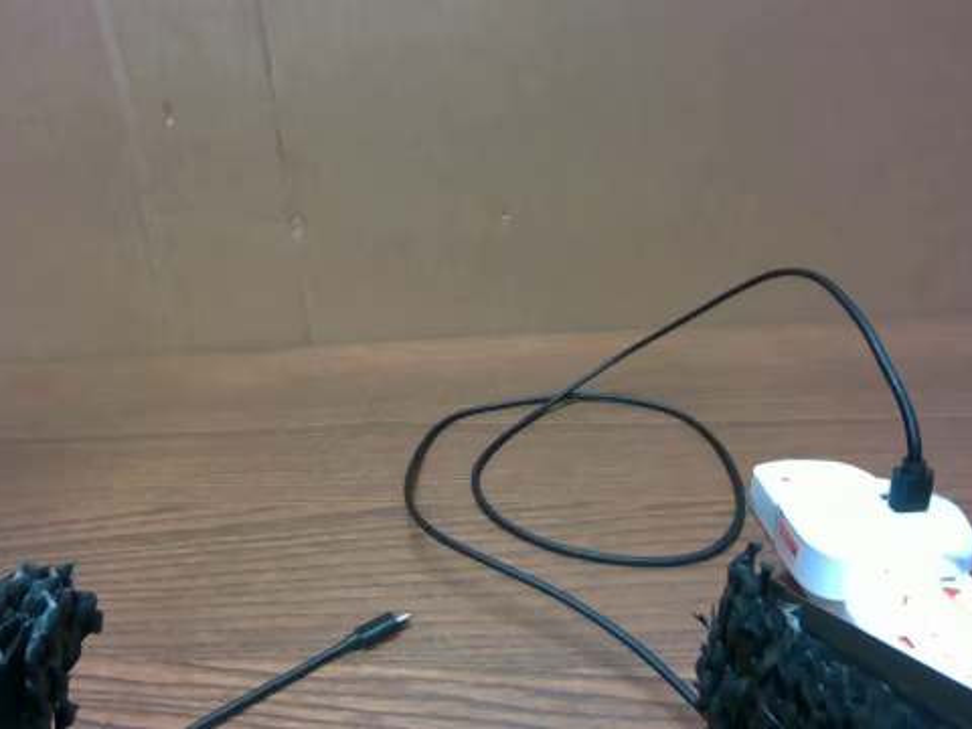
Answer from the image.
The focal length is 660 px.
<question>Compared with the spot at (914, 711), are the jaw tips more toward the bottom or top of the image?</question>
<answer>top</answer>
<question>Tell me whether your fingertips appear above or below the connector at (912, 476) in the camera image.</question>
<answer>below</answer>
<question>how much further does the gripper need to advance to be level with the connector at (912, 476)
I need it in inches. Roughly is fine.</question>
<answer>around 6 inches</answer>
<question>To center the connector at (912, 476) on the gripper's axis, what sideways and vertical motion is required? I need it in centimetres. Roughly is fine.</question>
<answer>right by 22 centimetres, down by 9 centimetres</answer>
